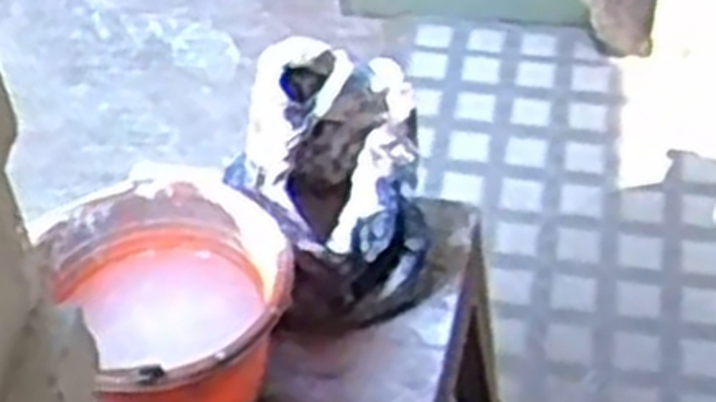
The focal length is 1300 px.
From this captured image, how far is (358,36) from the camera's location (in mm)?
2408

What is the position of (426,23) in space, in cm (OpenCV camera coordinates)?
(12.4, -32.3, 235.9)

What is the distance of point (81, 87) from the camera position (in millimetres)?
2363

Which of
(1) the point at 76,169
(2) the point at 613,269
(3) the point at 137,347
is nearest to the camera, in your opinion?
(3) the point at 137,347

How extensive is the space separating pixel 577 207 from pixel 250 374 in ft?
2.958

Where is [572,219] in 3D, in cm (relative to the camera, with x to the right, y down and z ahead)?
(34.1, 2.9, 206.6)

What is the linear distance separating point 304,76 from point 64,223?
29.6 centimetres

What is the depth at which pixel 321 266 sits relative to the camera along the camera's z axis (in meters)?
1.375

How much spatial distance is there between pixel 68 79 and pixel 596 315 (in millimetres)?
1070

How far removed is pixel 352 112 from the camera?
1.436m

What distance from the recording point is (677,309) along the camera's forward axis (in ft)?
6.254

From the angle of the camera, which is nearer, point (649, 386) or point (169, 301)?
point (169, 301)

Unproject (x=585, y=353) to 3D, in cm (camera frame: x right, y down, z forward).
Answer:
(33.1, 22.2, 189.3)

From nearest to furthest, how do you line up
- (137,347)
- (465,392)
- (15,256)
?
(15,256)
(137,347)
(465,392)

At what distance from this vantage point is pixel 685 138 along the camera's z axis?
2108 mm

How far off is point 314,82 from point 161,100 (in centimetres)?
97.8

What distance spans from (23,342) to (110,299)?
1.234 feet

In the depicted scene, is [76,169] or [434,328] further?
[76,169]

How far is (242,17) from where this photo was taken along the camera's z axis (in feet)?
8.138

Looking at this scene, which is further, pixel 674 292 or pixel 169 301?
pixel 674 292

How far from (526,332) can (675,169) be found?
0.378 meters

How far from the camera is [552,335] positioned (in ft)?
6.299

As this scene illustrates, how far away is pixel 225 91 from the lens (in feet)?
7.559
